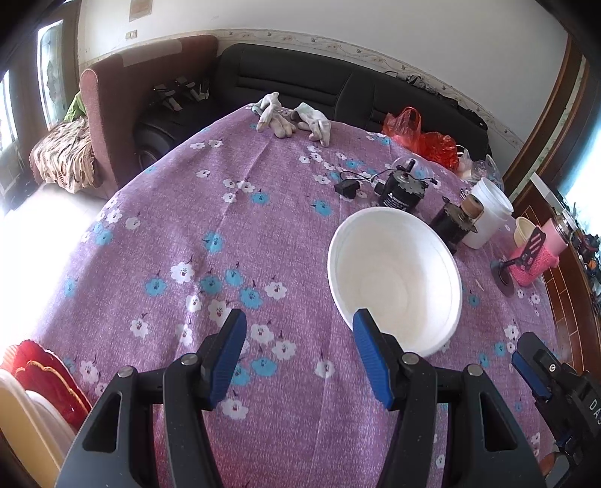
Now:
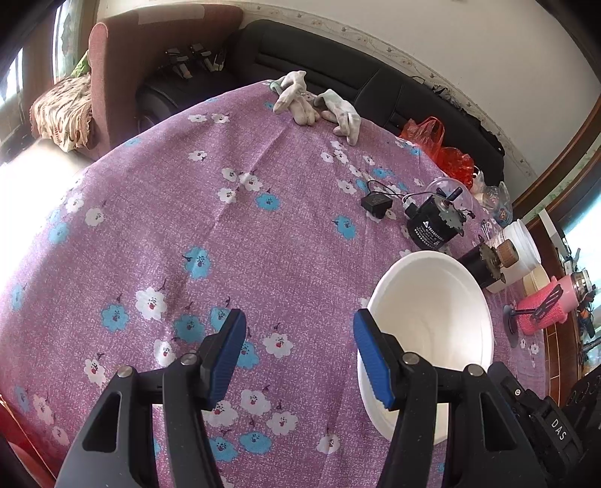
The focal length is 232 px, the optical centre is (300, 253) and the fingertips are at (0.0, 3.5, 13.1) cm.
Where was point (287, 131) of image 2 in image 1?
[270, 144]
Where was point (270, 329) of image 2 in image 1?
[269, 279]
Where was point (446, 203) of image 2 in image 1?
[405, 175]
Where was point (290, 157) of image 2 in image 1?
[274, 164]
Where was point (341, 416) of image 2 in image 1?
[332, 344]
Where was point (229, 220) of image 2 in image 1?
[233, 213]
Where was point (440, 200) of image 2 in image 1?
[399, 174]
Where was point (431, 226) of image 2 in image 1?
[395, 196]
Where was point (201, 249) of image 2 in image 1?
[215, 233]
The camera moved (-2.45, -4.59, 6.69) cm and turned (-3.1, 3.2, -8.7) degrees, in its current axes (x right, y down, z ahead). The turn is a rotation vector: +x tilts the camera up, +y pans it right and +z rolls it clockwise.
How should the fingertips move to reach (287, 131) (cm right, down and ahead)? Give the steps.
Match in image 1: (270, 144)
Lens distortion: significant, but it mostly cancels in the depth
With the camera's turn undone = (270, 144) rotated by (3.1, -3.2, 8.7) degrees = (274, 123)
Parallax in x = 274 - 287 = -13 px
Pixels from centre = 274 - 300 = -26 px
Depth = (focal length × move right - pixels from centre × move ahead) / parallax = (232 × (-2.45) - (-26) × 6.69) / (-13) = (-568.4 - (-173.94)) / (-13) = -394.46 / (-13) = 30.3 cm
Right of the camera ≈ -1.9 cm
Down from the camera ≈ -17.7 cm
From the fingertips = (right, down, depth) - fingertips = (-1.9, -17.7, 30.3) - (0.0, 3.5, 13.1) = (-1.9, -21.2, 17.2) cm
Between the fingers? no
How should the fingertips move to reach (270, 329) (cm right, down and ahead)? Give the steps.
Match in image 1: (269, 279)
Lens distortion: small
With the camera's turn undone = (269, 279) rotated by (3.1, -3.2, 8.7) degrees = (253, 261)
Parallax in y = 261 - 329 = -68 px
Pixels from centre = 261 - 253 = 8 px
Depth = (focal length × move down - pixels from centre × move ahead) / parallax = (232 × (-4.59) - 8 × 6.69) / (-68) = (-1064.88 - 53.52) / (-68) = -1118.4 / (-68) = 16.4 cm
Right of the camera ≈ -2.2 cm
Down from the camera ≈ 5.6 cm
From the fingertips = (right, down, depth) - fingertips = (-2.2, 5.6, 16.4) - (0.0, 3.5, 13.1) = (-2.2, 2.1, 3.3) cm
Between the fingers? no
